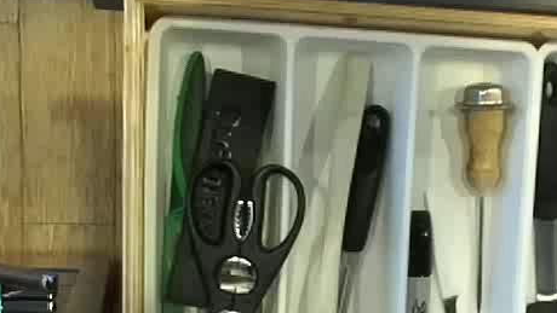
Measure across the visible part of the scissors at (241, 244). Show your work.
Real span ≈ 6.7 cm
Edge pixels: (195, 241), (289, 248)
Span in pixels = √((289 − 195)² + (248 − 241)²) = 94 px
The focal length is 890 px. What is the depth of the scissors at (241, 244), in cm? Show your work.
Distance = focal length × real span ÷ span in pixels = 890 × 6.7 ÷ 94 = 63.4 cm
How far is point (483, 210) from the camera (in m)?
0.705
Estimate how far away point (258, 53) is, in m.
0.653
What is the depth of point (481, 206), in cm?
70.4
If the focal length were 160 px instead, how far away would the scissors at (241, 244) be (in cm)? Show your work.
Distance = focal length × real span ÷ span in pixels = 160 × 6.7 ÷ 94 = 11.4 cm
